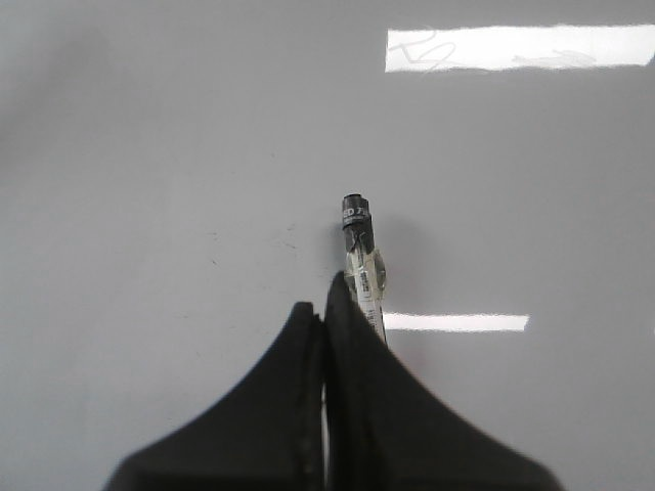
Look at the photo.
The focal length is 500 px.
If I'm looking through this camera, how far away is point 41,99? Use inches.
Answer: approx. 15.9in
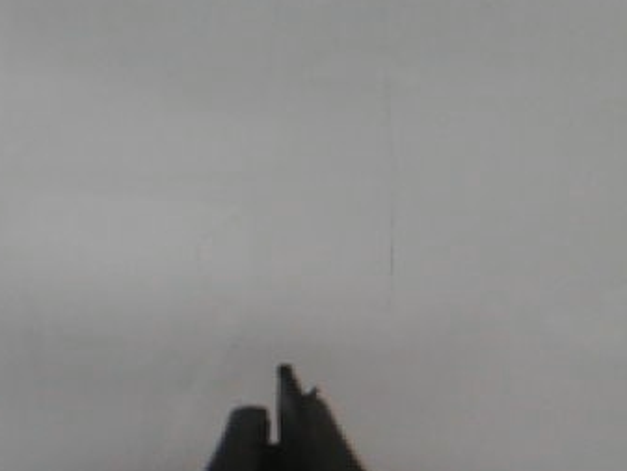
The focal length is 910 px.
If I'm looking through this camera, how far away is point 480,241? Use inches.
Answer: approx. 11.5in
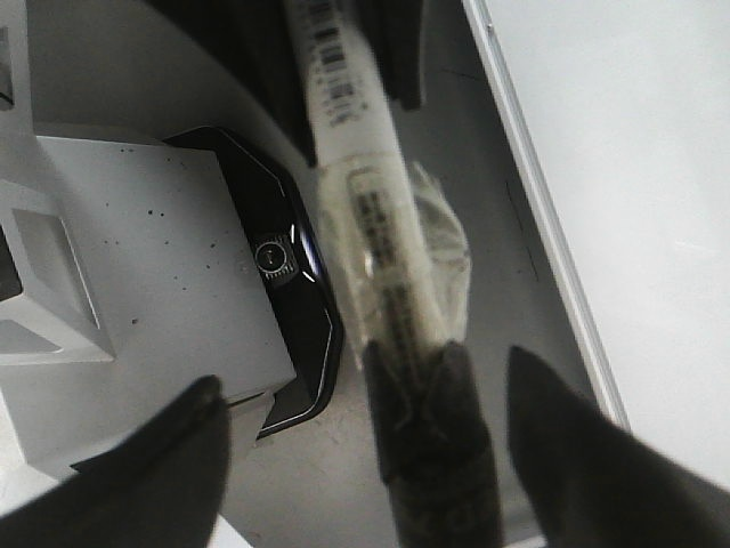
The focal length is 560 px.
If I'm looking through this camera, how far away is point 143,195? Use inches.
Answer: approx. 25.4in
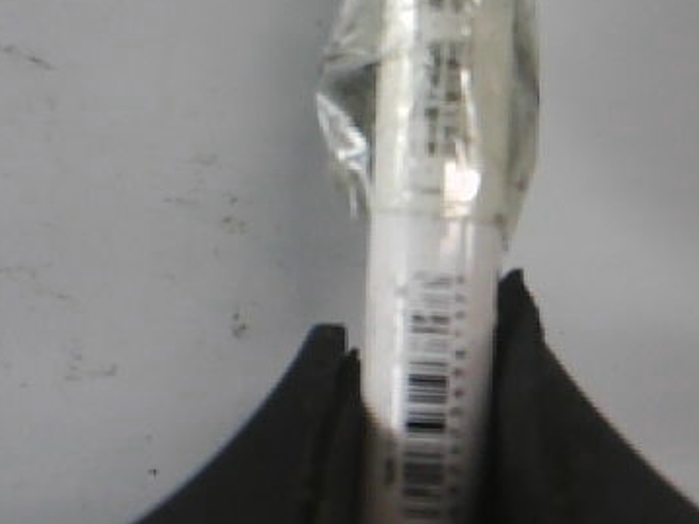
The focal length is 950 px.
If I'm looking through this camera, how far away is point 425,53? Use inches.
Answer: approx. 4.0in
